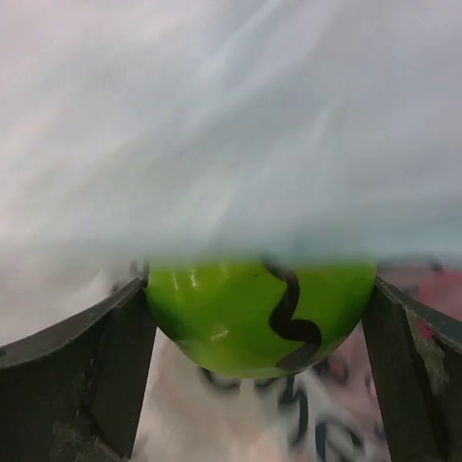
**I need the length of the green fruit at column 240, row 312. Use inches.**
That's around 3 in.

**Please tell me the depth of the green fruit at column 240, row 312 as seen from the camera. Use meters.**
Close to 0.11 m.

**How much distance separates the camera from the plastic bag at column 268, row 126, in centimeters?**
21 cm from the camera.

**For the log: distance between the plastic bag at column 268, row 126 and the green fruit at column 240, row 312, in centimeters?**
Estimated: 13 cm.

